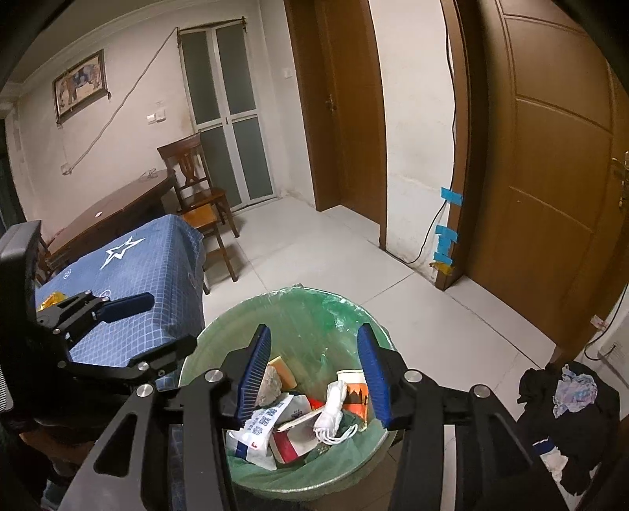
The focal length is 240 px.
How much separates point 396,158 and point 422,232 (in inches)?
16.13

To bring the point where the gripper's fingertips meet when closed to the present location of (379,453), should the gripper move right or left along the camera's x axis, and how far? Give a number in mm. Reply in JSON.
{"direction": "right", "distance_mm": 50}

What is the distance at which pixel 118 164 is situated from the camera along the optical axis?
152.4cm

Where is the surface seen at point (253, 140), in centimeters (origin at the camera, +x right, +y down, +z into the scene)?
(-62.2, -130.8, 217.7)

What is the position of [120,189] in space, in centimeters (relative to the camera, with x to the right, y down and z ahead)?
(-169.4, -68.8, 152.5)

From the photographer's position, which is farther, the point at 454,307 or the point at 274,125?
the point at 274,125

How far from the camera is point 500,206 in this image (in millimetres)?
858

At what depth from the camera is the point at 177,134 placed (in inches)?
67.67

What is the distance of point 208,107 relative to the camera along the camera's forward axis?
178.9cm

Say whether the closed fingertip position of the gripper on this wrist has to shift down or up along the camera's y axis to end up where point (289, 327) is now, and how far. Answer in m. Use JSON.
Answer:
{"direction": "down", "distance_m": 0.036}

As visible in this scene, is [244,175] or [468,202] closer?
[468,202]

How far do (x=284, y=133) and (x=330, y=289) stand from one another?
1714mm

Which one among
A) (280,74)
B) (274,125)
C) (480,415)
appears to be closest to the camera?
(480,415)

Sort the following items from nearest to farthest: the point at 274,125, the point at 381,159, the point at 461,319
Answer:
the point at 461,319
the point at 381,159
the point at 274,125

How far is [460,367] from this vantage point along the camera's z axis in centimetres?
82.4

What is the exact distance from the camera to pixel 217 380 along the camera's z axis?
0.238 ft

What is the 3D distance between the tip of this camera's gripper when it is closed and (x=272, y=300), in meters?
0.162

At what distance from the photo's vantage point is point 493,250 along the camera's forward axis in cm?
98.8

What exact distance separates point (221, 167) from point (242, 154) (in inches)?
10.14

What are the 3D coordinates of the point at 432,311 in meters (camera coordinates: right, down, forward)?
(0.592, 0.217, 1.098)

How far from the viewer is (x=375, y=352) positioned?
9.6 centimetres

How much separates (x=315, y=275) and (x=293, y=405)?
120.3 centimetres

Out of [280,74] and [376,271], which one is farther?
[280,74]

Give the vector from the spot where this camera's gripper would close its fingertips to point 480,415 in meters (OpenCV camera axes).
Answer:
(0.052, 0.011, -0.077)

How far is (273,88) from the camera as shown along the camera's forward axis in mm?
1899

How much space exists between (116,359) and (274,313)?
210 mm

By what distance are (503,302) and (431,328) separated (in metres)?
0.495
